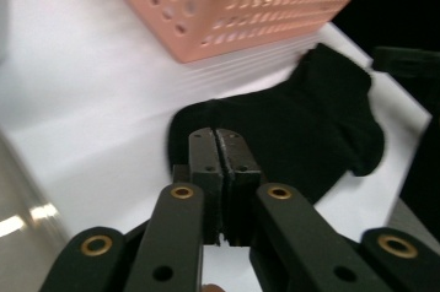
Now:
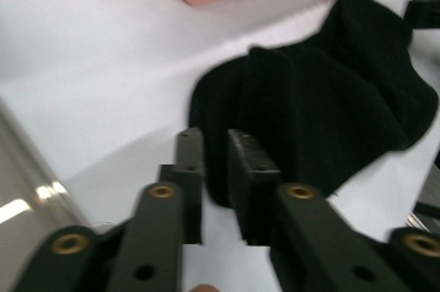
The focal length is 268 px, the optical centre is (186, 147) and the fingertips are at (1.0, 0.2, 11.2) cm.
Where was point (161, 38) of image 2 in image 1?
[154, 92]
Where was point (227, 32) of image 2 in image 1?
[213, 87]
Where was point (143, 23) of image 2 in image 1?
[138, 79]
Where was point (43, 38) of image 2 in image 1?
[52, 91]
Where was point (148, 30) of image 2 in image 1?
[142, 85]
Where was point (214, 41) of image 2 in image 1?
[200, 95]
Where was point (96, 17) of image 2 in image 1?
[98, 74]
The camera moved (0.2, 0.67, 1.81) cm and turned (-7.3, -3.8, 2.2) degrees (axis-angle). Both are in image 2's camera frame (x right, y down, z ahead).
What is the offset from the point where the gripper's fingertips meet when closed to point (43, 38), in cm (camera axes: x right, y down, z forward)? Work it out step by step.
Same point in image 1: (52, 91)
Lens distortion: small
With the camera's turn undone = (52, 91) rotated by (7.3, 3.8, -2.2) degrees = (67, 61)
Parallax in x = 67 - 43 = 24 px
Pixels from centre = 67 - 186 = -119 px
Depth = (focal length * move right - pixels from centre * move ahead) / parallax = (268 * 0.2 - (-119) * 1.81) / 24 = (53.6 - (-215.39)) / 24 = 268.99 / 24 = 11.2 cm
Right of the camera = (x - centre x) * depth / focal length = (43 - 186) * 11.2 / 268 = -6.0 cm
Down from the camera = (y - centre y) * depth / focal length = (38 - 147) * 11.2 / 268 = -4.6 cm
Offset = (right, down, depth) - fingertips = (-6.0, -4.6, 11.2) - (1.0, 0.2, 11.2) = (-7.0, -4.8, 0.0) cm
If I closed now, would that point be between the fingertips? no
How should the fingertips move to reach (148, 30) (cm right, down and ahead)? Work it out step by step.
Same point in image 1: (142, 85)
Lens distortion: small, but the shift is too small to rely on once the turn is undone
Estimated depth: about 14.8 cm
Right of the camera = (x - centre x) * depth / focal length = (148 - 186) * 14.8 / 268 = -2.1 cm
Down from the camera = (y - centre y) * depth / focal length = (30 - 147) * 14.8 / 268 = -6.5 cm
Offset = (right, down, depth) - fingertips = (-2.1, -6.5, 14.8) - (1.0, 0.2, 11.2) = (-3.1, -6.7, 3.6) cm
If I closed now, would that point be between the fingertips? no
